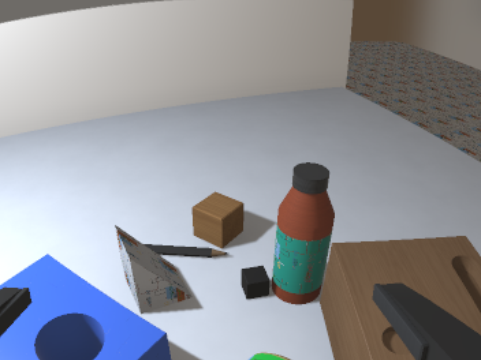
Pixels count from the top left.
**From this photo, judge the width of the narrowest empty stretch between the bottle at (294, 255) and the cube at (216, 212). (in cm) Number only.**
7.0

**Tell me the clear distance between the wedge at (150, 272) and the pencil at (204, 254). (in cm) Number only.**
1.2

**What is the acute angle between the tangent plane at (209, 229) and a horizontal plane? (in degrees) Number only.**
90

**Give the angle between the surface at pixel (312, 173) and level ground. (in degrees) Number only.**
2

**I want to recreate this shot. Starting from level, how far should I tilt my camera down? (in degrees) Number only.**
30

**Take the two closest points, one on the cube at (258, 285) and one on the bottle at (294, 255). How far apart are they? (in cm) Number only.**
0.6

